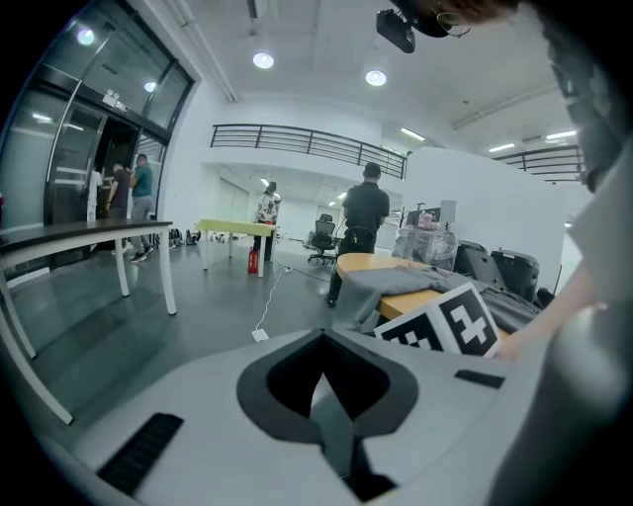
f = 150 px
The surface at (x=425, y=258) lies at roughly 1.34 metres from the camera.
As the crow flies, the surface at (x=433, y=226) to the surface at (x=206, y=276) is 2.94 metres.
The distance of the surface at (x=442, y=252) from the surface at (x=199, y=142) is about 5.84 metres.
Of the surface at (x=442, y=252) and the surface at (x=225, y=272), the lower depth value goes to the surface at (x=442, y=252).
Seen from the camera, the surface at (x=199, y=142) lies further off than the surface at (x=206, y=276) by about 1.17 metres.
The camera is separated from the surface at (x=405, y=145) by 4.98 metres.
